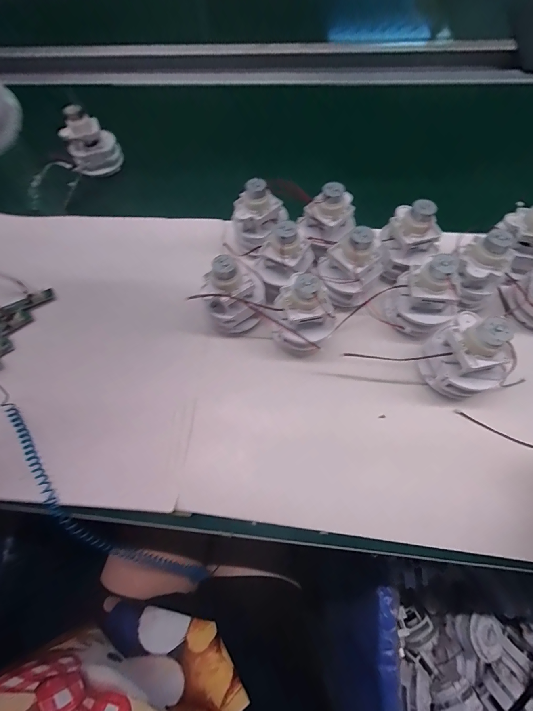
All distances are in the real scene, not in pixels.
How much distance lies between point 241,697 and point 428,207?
1.725ft

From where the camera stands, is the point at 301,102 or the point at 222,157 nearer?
the point at 301,102

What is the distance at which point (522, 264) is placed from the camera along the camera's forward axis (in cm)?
34.1

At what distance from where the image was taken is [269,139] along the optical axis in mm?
759

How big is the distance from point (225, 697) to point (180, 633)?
0.228ft

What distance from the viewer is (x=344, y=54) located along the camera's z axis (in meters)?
0.70

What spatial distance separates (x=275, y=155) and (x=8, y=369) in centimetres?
79.3

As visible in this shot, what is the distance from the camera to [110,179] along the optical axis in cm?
51.5

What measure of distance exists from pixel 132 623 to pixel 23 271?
20.04 inches

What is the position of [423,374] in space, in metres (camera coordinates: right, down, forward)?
(0.165, 0.020, 0.313)

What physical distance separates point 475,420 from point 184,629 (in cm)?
37.8

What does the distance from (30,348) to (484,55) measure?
3.492 ft

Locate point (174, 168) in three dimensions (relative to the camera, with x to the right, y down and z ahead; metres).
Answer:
(-0.238, -0.484, 0.769)

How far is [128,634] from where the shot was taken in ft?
1.04

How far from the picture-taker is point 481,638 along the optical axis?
49.9 cm

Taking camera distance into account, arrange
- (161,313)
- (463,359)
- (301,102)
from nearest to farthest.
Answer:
(463,359) < (161,313) < (301,102)

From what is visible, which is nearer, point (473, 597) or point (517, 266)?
point (517, 266)

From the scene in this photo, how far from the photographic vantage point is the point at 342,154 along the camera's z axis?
0.77m

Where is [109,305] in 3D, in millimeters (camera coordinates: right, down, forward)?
(-210, -67, 399)

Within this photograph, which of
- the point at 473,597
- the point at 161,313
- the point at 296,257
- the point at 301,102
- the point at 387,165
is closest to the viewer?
the point at 296,257

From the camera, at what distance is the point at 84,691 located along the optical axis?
0.20 metres

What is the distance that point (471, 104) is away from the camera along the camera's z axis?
2.352 feet

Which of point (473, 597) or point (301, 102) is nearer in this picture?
point (473, 597)
